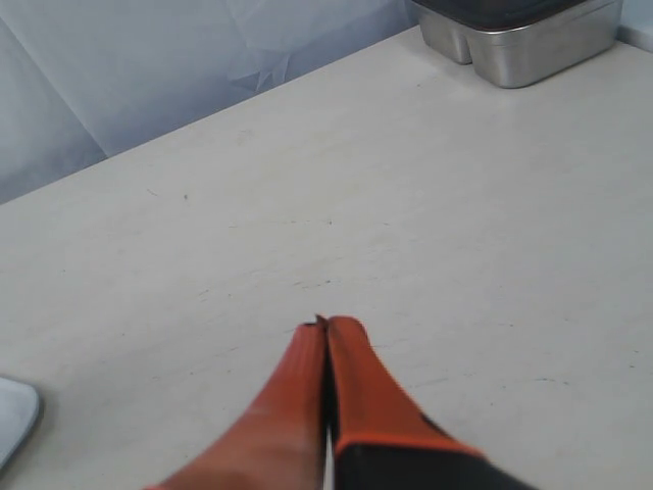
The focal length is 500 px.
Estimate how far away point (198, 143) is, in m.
0.61
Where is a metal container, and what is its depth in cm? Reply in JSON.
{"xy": [519, 36], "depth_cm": 43.2}
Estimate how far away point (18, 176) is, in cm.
72.6
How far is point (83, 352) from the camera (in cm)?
39.3
